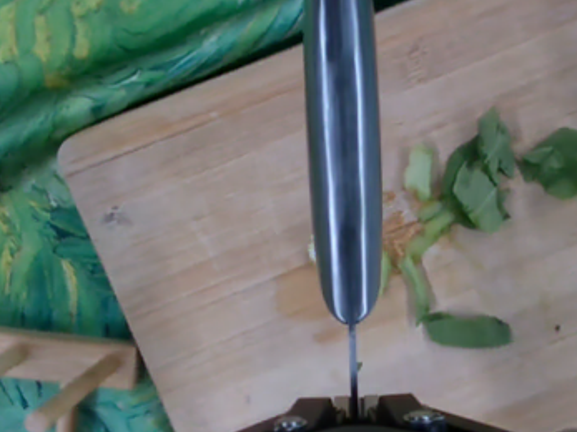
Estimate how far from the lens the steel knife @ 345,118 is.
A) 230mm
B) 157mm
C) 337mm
B

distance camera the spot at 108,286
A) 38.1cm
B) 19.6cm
A

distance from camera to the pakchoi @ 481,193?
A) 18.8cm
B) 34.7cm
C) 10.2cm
B

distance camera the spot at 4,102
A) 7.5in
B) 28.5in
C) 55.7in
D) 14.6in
D

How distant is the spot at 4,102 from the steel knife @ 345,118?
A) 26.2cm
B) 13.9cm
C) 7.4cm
A

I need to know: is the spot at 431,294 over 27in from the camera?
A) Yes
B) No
B

